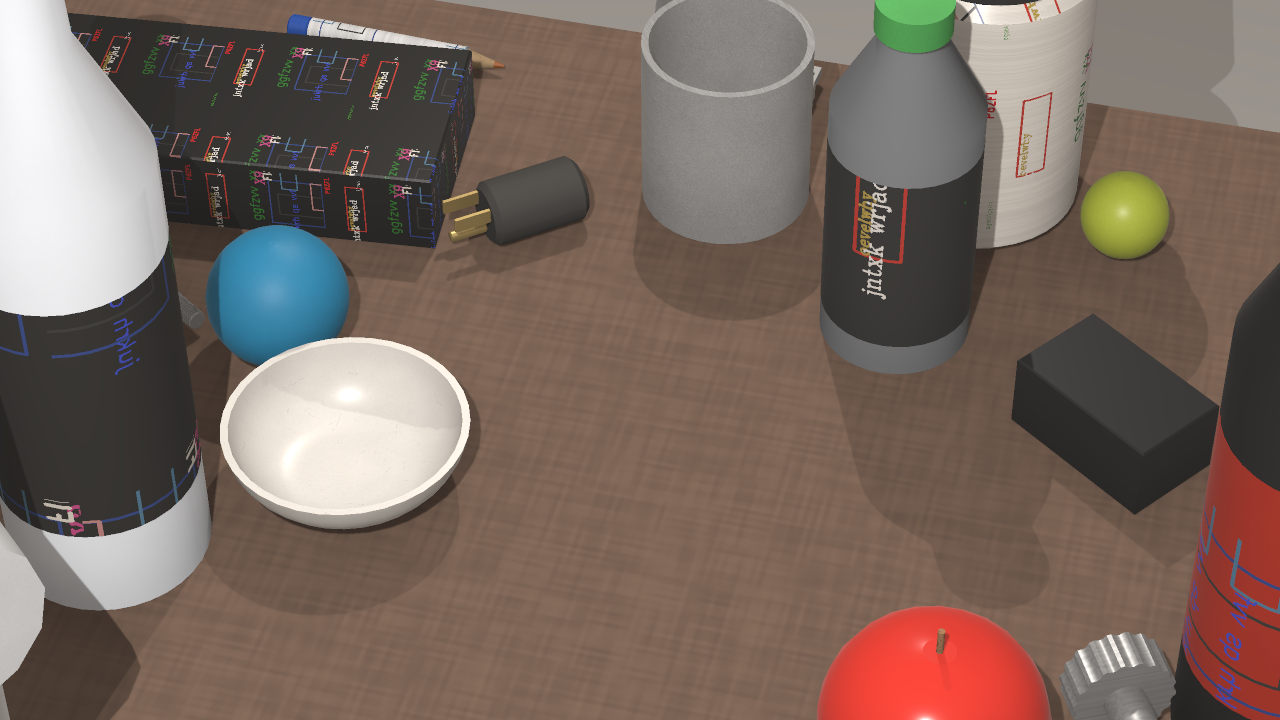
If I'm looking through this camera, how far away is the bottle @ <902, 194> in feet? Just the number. 4.0
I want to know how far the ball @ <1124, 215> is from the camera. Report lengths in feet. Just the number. 4.3
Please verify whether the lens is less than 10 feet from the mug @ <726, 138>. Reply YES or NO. YES
